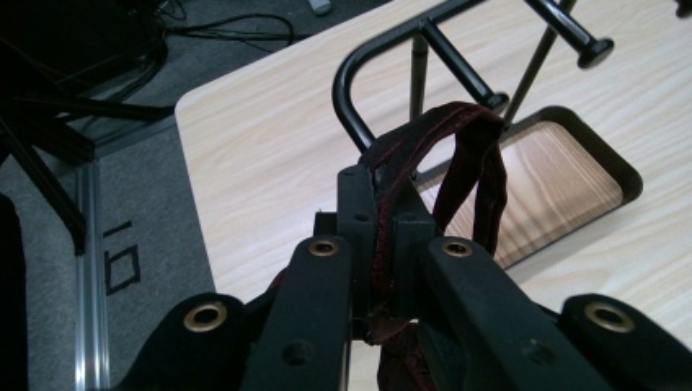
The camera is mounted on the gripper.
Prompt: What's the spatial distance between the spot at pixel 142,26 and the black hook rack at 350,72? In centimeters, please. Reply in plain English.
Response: roughly 146.9 cm

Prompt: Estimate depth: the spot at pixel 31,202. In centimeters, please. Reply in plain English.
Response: Approximately 123.7 cm.

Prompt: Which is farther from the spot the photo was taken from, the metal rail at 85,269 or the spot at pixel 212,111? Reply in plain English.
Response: The more distant is the metal rail at 85,269.

